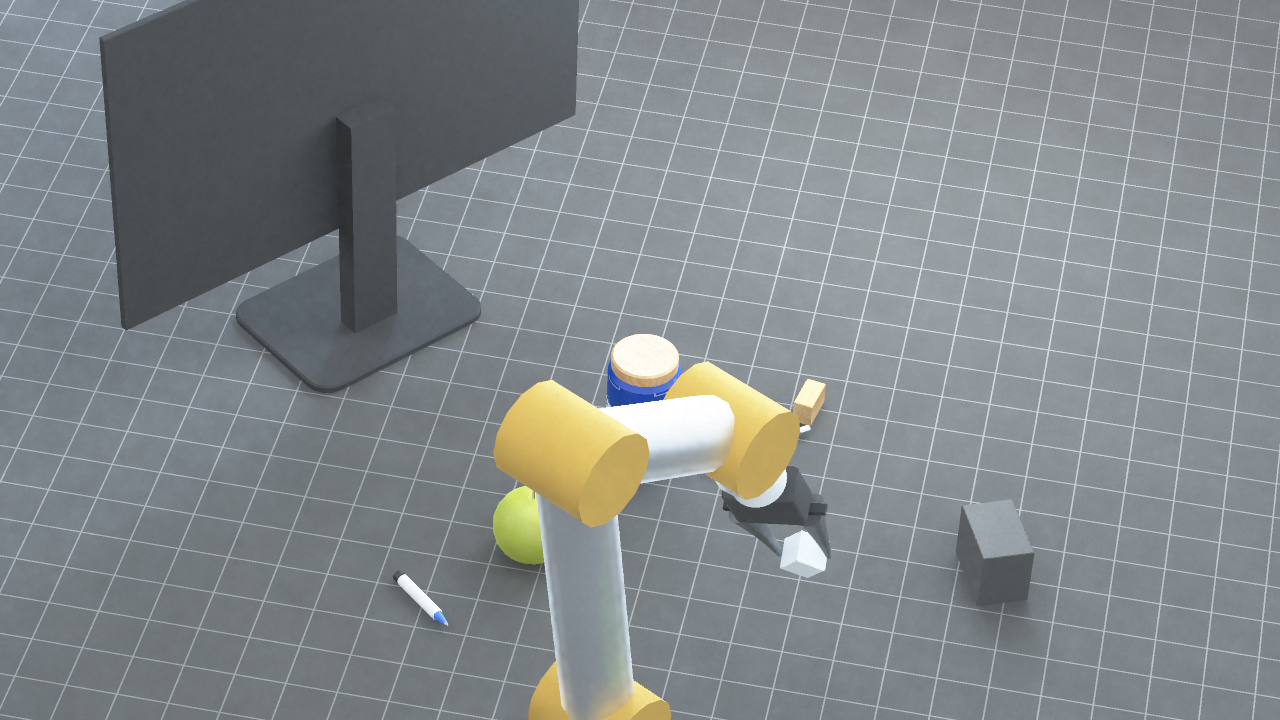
farther object (the marker at (419, 596) | pixel (898, 130)) - pixel (898, 130)
sensor-to-monitor at (315, 156) distance - 11.9 feet
distance from camera to the box at (994, 552) - 11.4 feet
the block at (809, 401) or pixel (518, 478) farther away - the block at (809, 401)
pixel (991, 505) camera depth - 11.6 feet
viewer distance to pixel (527, 692) - 11.2 feet
pixel (244, 21) depth value - 11.3 feet
viewer distance to pixel (138, 116) - 11.2 feet
